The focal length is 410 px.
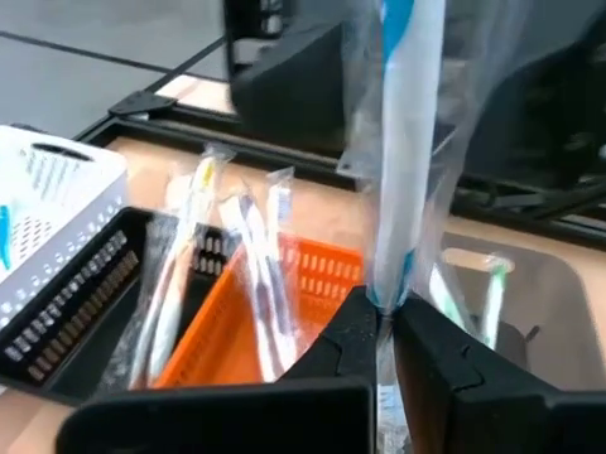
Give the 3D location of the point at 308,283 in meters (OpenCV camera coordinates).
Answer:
(0.006, 0.047, 0.341)

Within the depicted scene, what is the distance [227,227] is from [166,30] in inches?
127.27

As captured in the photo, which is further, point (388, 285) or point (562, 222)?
point (562, 222)

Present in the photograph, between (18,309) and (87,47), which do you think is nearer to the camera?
(18,309)

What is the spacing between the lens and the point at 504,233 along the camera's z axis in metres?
0.416

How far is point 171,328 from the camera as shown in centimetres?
29.8

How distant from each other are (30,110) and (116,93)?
413 millimetres

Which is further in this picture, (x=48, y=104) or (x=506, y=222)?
(x=48, y=104)

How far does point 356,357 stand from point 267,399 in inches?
1.34

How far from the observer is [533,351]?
1.018ft

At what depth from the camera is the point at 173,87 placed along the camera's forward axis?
2.013ft

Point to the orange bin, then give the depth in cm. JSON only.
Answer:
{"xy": [318, 271], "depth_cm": 33.3}

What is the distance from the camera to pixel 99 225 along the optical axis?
0.331 meters

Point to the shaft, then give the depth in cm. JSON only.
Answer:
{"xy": [389, 296], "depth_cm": 9.4}

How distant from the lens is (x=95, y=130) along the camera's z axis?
1.653 feet

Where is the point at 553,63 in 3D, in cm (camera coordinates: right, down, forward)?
(6.6, -4.3, 10.1)

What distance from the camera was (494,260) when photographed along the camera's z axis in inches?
11.64

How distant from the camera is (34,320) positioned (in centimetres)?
28.6
